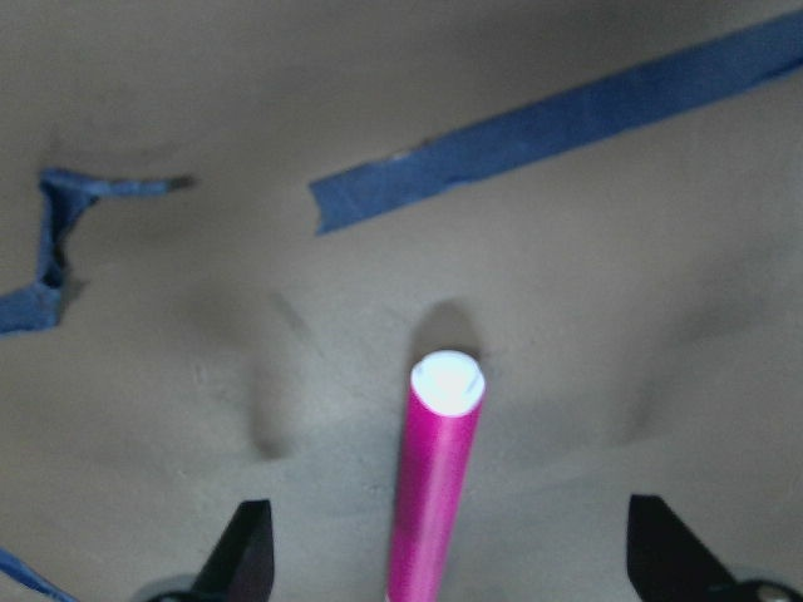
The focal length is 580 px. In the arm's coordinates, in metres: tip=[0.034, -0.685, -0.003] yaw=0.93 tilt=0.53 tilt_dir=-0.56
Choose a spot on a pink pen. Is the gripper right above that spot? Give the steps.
Pink pen: pixel (434, 503)
Spot straight below the gripper: (447, 515)
Gap right in the picture ≈ -0.005 m
Gap up in the picture ≈ 0.021 m
Picture right, in the arm's axes = (cos(yaw), sin(yaw)) = (cos(0.93), sin(0.93)) = (0.598, 0.802)
Picture up, in the arm's axes = (-sin(yaw), cos(yaw)) = (-0.802, 0.598)
Move = gap right * picture right + gap up * picture up = -0.005 * (0.598, 0.802) + 0.021 * (-0.802, 0.598) = (-0.020, 0.009) m
Target = tip + move = (0.034, -0.685) + (-0.020, 0.009) = (0.014, -0.676) m
Length of the move = sqrt((-0.020)^2 + 0.009^2) = 0.022 m
Lined up (within 0.02 m)? 0.022 >= 0.02, so no
